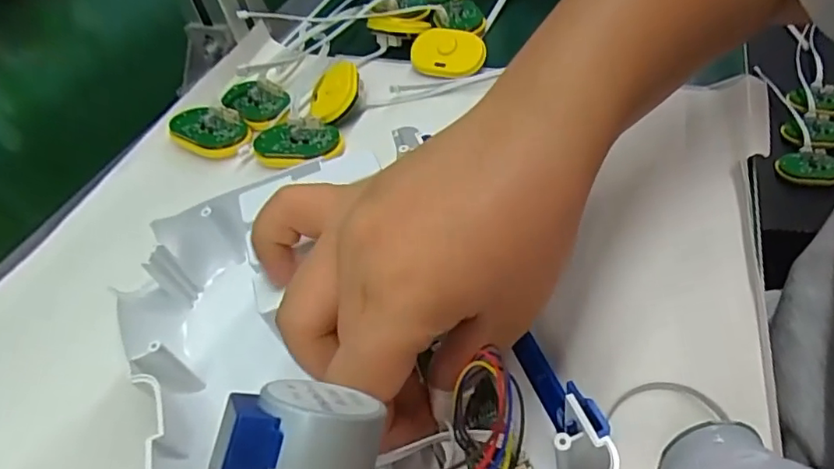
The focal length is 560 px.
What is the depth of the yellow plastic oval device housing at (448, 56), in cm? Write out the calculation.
Edges: (410, 49), (486, 57)
Actual span ≈ 5.4 cm
Apparent span = sqrt((486 - 410)^2 + (57 - 49)^2) = 76 px
Distance = focal length * actual span / apparent span = 560 * 5.4 / 76 = 39.8 cm
